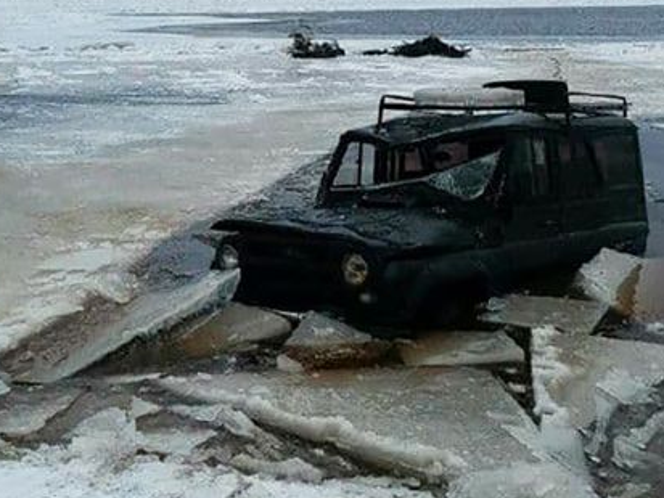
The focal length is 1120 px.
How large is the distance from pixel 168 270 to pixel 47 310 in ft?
5.32

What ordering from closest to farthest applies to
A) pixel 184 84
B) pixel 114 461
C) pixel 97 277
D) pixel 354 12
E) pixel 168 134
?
pixel 114 461 → pixel 97 277 → pixel 168 134 → pixel 184 84 → pixel 354 12

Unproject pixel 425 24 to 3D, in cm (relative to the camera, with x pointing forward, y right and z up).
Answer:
(6229, 515, 1240)

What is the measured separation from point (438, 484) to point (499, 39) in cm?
4485

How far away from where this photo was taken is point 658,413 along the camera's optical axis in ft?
21.6

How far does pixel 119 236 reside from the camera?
10.9 meters

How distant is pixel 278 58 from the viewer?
3616 cm

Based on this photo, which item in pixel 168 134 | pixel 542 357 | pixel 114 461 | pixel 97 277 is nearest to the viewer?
pixel 114 461

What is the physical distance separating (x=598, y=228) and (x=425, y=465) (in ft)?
14.2

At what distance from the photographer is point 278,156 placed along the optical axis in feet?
52.5

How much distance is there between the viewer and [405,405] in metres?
6.44

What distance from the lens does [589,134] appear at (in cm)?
941

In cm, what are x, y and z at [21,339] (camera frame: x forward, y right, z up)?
(769, -214, -63)

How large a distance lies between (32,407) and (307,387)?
1609mm

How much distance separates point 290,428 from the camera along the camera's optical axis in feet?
20.0

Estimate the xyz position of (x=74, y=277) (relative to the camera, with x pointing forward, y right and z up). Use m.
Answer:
(9.40, -2.17, -0.24)

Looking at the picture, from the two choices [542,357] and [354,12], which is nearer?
[542,357]

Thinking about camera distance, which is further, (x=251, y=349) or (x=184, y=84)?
(x=184, y=84)

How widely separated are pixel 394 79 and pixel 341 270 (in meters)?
22.1

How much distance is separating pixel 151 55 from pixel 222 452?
110 feet

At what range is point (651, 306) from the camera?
8866 mm

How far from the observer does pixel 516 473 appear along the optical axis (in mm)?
5565

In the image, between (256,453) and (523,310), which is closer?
(256,453)
